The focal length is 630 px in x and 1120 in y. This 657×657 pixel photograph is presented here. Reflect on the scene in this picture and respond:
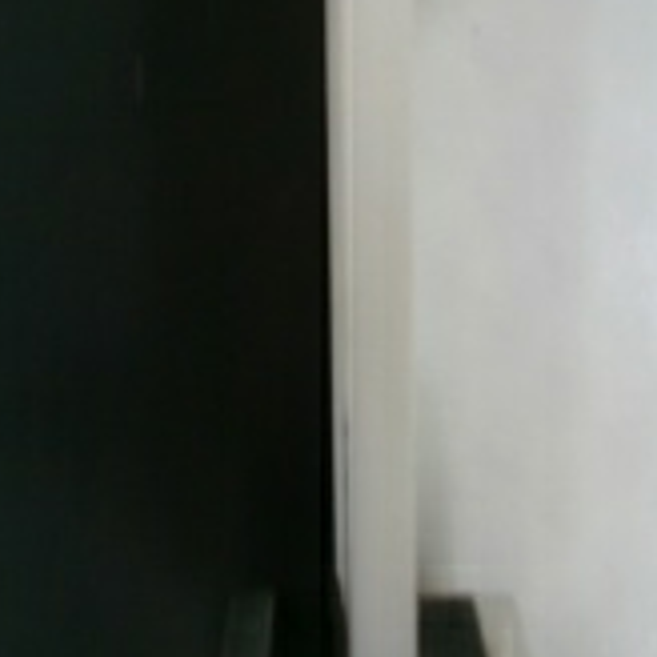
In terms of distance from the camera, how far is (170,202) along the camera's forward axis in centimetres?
8.7

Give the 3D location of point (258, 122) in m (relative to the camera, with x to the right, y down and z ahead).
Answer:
(-0.010, -0.016, 0.087)

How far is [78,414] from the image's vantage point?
0.089 meters

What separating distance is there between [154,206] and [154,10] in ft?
0.049

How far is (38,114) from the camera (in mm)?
85

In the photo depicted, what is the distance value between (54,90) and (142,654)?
0.047 metres

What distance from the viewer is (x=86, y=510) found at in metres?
0.091

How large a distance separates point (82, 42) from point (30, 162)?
0.012 m

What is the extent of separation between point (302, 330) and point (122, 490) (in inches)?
1.13

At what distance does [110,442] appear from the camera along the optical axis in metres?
0.090

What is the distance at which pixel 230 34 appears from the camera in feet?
0.281

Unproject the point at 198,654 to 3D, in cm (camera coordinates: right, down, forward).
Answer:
(-1.9, 2.7, 9.4)

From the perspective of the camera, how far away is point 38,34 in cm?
8.4

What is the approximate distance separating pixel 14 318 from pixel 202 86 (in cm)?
3.2

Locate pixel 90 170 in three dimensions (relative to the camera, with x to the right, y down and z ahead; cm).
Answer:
(-3.3, -1.2, 8.6)

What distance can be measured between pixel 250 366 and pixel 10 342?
33 millimetres

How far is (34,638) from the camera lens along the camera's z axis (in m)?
0.092

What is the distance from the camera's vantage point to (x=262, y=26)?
8.6 centimetres
